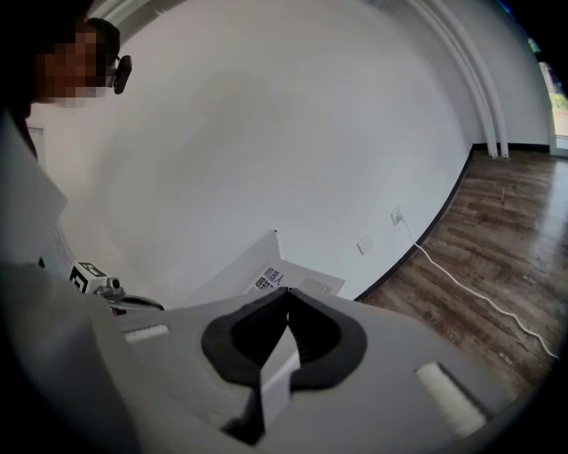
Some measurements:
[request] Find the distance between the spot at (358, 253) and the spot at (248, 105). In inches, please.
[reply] 30.8 in
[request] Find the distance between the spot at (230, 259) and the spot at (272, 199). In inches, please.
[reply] 12.0 in
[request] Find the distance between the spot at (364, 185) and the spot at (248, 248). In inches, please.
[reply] 21.5 in
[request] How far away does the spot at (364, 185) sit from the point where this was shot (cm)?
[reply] 50.9 cm
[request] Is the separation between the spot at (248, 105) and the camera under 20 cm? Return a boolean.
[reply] False
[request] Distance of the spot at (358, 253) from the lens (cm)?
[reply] 59.3 cm
